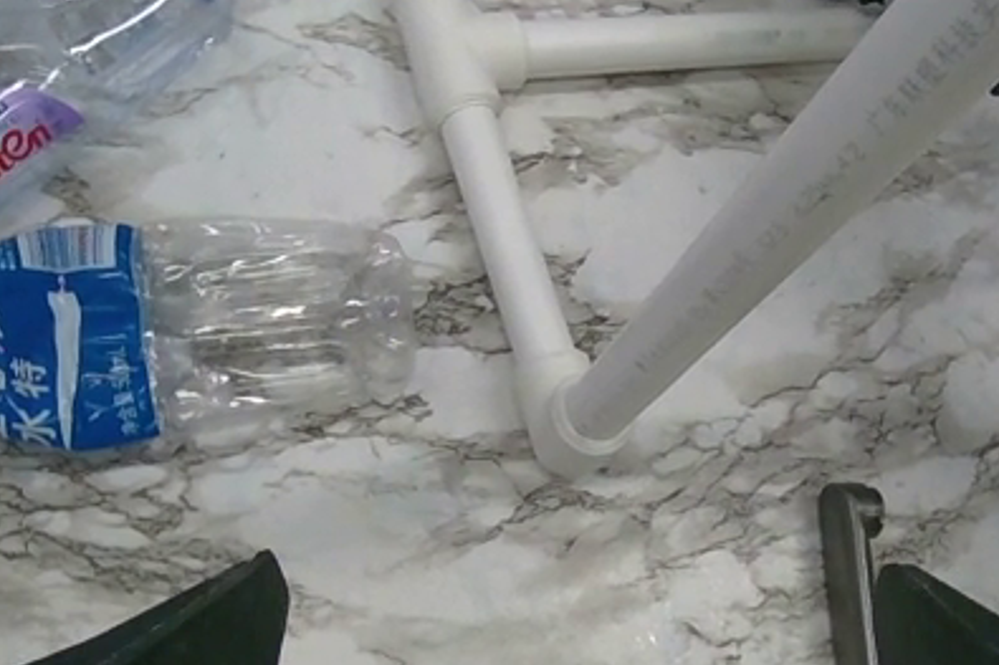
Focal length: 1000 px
Does reaching the bottle at (x=61, y=61) mean moving the hand left or right? Reply in plain English. Measured against the claw, the bottle at (x=61, y=61) lies left.
how far ahead along the gripper direction is the bottle at (x=61, y=61)
Reply in plain English. Counting only the direction the gripper points, the bottle at (x=61, y=61) is ahead of the jaw tips by 26.0cm.
